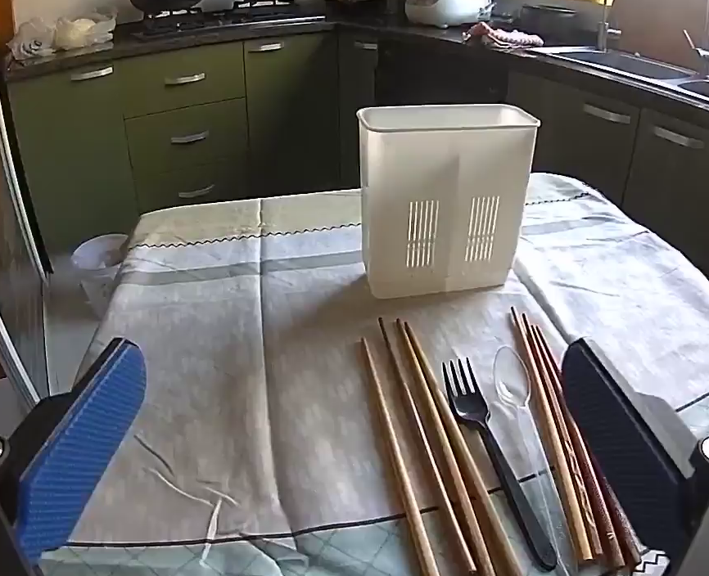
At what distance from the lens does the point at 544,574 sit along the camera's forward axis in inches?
9.14

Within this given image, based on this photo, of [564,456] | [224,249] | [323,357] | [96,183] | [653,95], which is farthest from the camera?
[96,183]

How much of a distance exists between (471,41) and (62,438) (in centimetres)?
139.2

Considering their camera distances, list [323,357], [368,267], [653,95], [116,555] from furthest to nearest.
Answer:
1. [653,95]
2. [368,267]
3. [323,357]
4. [116,555]

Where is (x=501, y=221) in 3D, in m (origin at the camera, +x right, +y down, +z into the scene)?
(0.124, -0.054, 0.412)

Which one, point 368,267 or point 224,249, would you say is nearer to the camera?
point 368,267

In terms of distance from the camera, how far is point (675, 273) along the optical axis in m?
0.46

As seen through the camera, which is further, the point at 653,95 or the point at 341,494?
the point at 653,95

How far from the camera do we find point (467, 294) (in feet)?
1.46

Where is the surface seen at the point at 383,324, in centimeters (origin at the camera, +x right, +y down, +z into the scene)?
(2.4, 3.0, 41.1)

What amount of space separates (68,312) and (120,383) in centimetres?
165.0

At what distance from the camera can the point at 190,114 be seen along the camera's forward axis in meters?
1.66

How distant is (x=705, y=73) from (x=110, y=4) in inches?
86.64

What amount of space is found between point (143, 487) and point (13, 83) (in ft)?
5.14

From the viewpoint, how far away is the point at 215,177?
1.84 meters

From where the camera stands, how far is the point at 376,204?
0.39 meters

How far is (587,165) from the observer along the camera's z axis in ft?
3.50

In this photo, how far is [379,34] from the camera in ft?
5.08

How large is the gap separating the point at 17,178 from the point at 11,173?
17.0 cm

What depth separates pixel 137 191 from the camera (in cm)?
170.5

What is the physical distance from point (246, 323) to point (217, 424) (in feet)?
0.35

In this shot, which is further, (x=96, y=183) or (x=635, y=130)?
(x=96, y=183)

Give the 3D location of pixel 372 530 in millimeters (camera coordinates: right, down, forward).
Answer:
(10, 139, 264)
